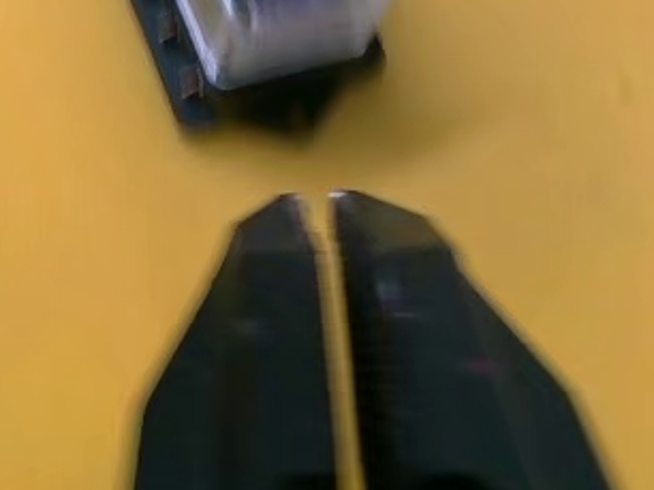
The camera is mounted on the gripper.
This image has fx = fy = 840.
<question>Estimate how far point column 419, row 377 lies from point column 129, row 13 in the physical scene.
[A] 15.6 centimeters [B] 28.5 centimeters [C] 52.1 centimeters [D] 8.5 centimeters</question>
<answer>[A] 15.6 centimeters</answer>
<question>Tell me how far into the scene point column 276, row 118 sits, measured from the camera.
[A] 9.3 centimeters [B] 19.5 centimeters [C] 40.8 centimeters [D] 4.4 centimeters</question>
<answer>[B] 19.5 centimeters</answer>
<question>How far does point column 443, row 345 lie from the point of view of this shot?
[A] 4.4 centimeters [B] 7.2 centimeters</question>
<answer>[B] 7.2 centimeters</answer>
